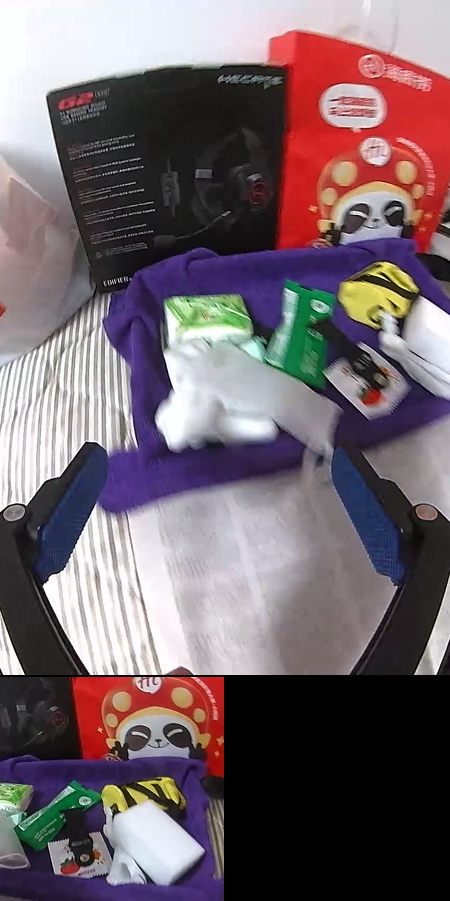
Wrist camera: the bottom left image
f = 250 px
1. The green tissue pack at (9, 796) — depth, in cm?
33.5 centimetres
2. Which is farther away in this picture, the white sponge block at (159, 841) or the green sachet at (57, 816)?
the green sachet
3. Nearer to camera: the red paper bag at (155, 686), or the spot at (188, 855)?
the spot at (188, 855)
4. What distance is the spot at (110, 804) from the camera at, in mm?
307 millimetres
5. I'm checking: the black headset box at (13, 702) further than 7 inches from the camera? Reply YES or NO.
YES
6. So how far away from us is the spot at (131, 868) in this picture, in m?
0.221 metres
